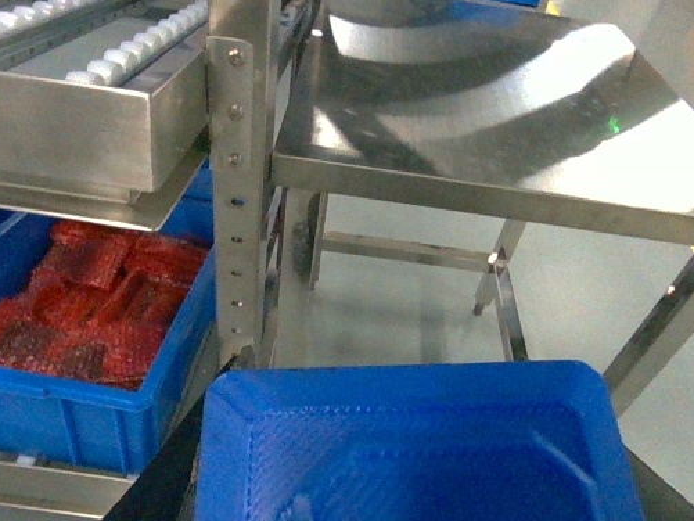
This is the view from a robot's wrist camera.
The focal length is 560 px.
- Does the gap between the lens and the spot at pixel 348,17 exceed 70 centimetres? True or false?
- true
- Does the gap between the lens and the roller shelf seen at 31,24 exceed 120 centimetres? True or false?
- false
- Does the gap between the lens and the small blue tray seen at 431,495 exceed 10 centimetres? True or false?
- false
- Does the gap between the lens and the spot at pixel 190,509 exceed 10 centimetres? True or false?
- false
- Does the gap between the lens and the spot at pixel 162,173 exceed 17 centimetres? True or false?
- true
